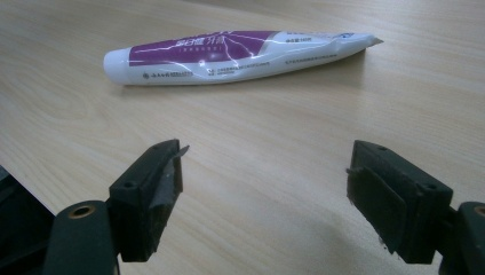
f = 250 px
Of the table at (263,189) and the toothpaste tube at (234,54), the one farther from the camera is the toothpaste tube.
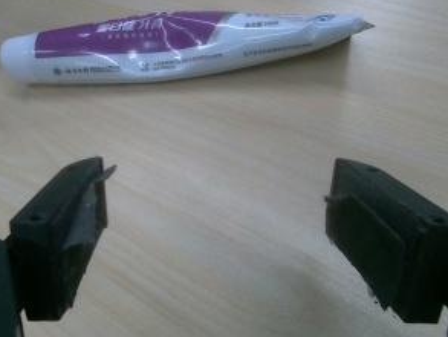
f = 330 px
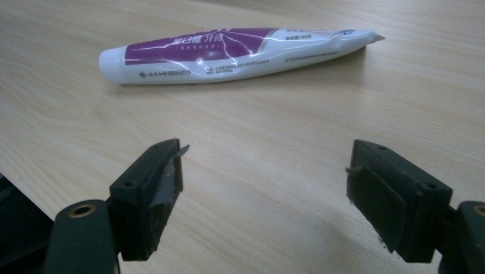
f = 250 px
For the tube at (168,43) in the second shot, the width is 3.5 cm.
